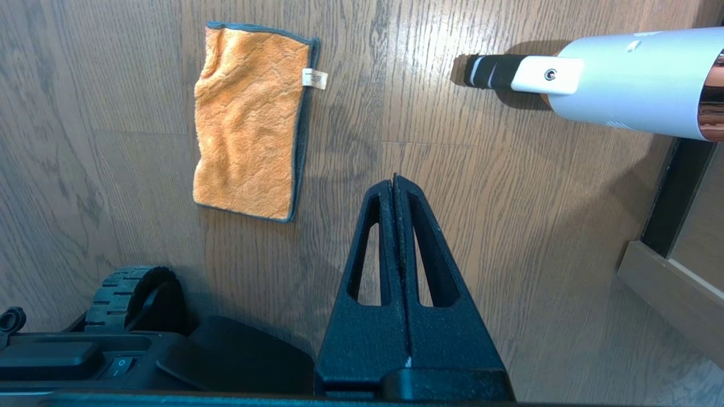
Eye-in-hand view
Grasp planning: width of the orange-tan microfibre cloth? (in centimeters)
13.9 centimeters
